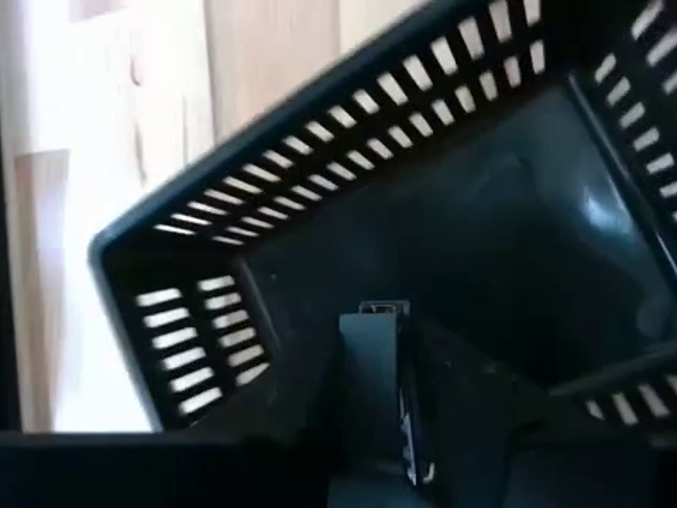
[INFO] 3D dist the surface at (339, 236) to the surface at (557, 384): 80 mm.
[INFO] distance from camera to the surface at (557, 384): 130 mm.
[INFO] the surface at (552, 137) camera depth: 129 mm.
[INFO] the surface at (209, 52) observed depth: 177 mm.
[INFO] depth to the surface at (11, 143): 225 mm.
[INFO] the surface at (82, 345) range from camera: 208 mm.
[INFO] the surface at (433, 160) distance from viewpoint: 142 mm.
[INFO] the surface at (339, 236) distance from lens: 155 mm.
